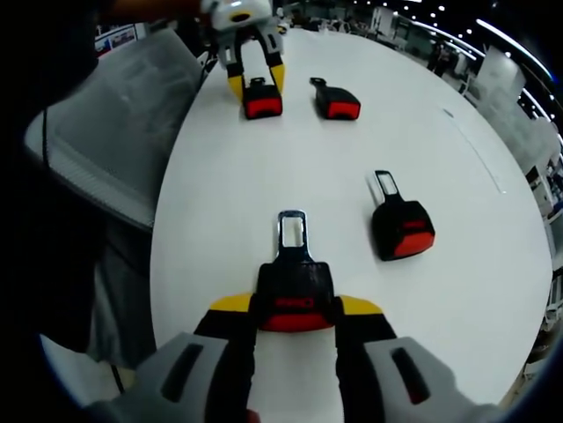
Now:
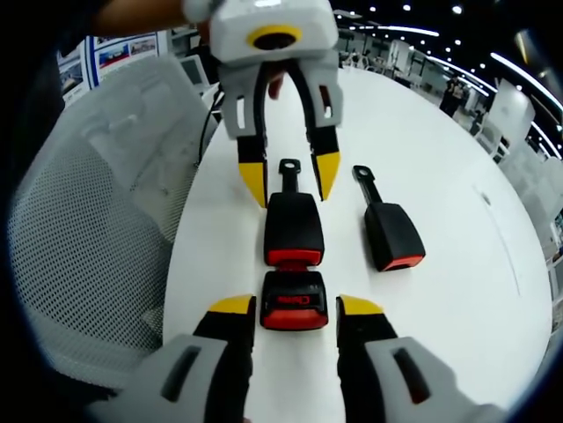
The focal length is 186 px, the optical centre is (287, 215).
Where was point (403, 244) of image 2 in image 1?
[340, 98]
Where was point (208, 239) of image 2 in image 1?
[207, 118]
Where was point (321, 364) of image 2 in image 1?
[287, 168]
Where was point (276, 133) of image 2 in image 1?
[254, 70]
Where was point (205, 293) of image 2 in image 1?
[203, 141]
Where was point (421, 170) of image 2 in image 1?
[374, 84]
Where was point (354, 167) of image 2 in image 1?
[311, 78]
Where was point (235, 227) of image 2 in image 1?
[225, 110]
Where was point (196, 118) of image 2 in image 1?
[192, 68]
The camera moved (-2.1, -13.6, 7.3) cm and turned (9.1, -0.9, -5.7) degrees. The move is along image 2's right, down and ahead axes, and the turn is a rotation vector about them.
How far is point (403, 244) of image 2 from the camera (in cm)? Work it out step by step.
In image 1: (340, 98)
Lens distortion: too large to triangulate
Estimated depth ≈ 14.6 cm
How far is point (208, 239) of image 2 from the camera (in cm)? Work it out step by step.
In image 1: (207, 118)
Lens distortion: too large to triangulate
Estimated depth ≈ 17.4 cm
